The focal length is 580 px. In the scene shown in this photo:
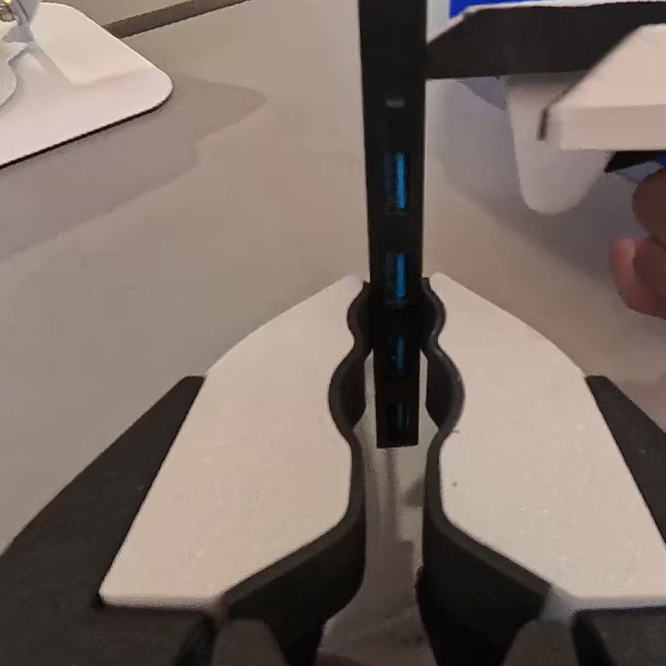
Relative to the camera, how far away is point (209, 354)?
252 millimetres

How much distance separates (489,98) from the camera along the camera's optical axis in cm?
37.7

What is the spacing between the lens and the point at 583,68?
136 mm

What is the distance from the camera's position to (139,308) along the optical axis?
26.8 cm

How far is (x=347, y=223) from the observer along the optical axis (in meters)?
0.30

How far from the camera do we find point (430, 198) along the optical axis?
31.3cm

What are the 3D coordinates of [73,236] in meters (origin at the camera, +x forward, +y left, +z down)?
(0.297, 0.122, -0.048)

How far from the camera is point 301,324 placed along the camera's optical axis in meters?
0.11

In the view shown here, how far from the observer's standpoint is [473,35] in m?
0.13

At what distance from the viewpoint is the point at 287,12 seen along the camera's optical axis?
1.477 ft
